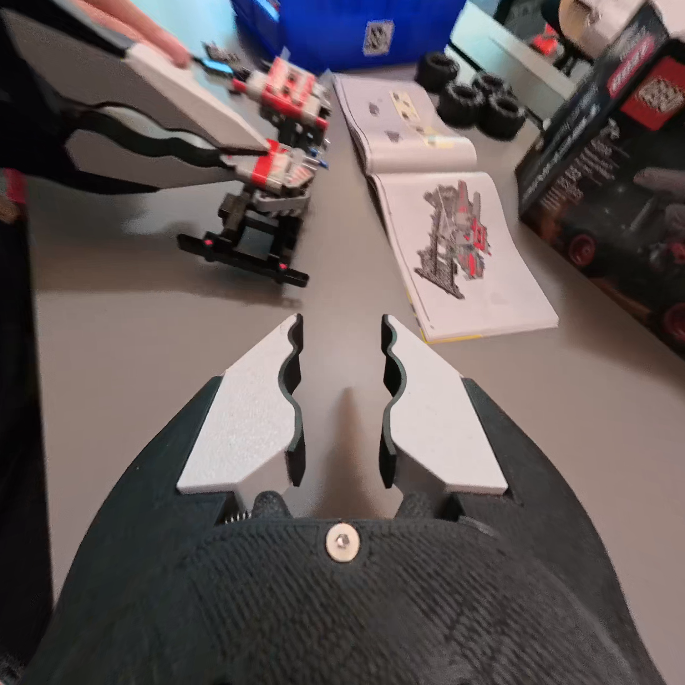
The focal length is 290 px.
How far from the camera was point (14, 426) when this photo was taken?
6.90 inches

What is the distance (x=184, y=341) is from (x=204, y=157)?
113 millimetres

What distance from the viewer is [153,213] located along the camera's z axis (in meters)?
0.238

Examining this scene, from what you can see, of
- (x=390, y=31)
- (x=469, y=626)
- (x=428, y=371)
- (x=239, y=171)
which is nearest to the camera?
(x=469, y=626)

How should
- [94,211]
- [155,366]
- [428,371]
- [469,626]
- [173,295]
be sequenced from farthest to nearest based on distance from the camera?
[94,211]
[173,295]
[155,366]
[428,371]
[469,626]

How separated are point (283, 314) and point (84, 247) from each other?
157 millimetres

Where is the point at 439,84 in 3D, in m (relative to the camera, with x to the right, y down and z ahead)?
(0.131, -0.349, 0.389)

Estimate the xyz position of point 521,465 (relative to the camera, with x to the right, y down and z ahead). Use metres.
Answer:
(0.041, 0.028, 0.066)

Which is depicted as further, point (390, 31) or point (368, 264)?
point (390, 31)

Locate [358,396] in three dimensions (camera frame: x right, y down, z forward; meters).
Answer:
(0.011, 0.037, 0.196)

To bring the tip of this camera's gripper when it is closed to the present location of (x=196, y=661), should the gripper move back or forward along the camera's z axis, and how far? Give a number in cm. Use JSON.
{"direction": "back", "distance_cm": 11.5}

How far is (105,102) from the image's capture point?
13.5 cm

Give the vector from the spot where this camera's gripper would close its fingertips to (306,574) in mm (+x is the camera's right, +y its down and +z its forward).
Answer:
(-6, 51, -107)

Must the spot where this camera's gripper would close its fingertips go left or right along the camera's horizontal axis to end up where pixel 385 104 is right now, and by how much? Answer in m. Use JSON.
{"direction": "right", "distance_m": 0.055}

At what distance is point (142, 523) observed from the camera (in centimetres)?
5.6

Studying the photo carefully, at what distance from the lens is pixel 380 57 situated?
1.306 feet

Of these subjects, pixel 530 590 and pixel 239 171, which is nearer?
pixel 530 590

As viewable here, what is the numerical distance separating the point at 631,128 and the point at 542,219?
84mm

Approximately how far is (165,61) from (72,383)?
17.9 cm

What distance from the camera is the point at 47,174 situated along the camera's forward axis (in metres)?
0.162

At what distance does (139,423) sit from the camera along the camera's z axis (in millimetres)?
169

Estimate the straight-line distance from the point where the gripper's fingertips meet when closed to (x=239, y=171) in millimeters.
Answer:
96

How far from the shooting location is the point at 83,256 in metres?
0.212

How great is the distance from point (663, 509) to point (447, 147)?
1.171ft

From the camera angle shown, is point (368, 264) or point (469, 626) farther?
point (368, 264)

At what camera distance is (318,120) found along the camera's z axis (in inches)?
6.80

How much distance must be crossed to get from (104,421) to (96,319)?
0.072 m
